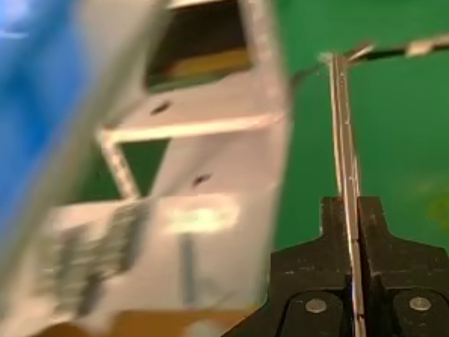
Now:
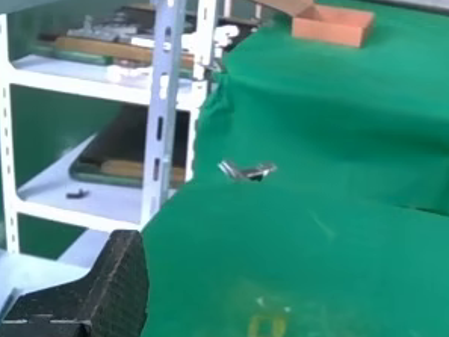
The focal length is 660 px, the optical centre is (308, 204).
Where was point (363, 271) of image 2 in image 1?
out of view
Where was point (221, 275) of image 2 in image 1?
[383, 176]
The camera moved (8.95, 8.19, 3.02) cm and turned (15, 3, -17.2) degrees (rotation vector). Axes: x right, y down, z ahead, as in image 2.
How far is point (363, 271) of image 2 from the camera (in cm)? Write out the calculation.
In image 1: out of view, so can't triangulate
Estimated depth ~ 56.5 cm
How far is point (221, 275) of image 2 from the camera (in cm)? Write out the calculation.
In image 1: (383, 176)
Lens distortion: small
With the camera's turn undone = (383, 176) rotated by (-15, -3, 17.2) degrees = (329, 367)
Shift in x = 329 - 221 = 108 px
Pixels from centre = 329 - 308 = 21 px
Depth = (focal length * move right - pixels from centre * move ahead) / shift = (660 * 8.95 - 21 * 3.02) / 108 = (5907 - 63.42) / 108 = 5843.58 / 108 = 54.1 cm
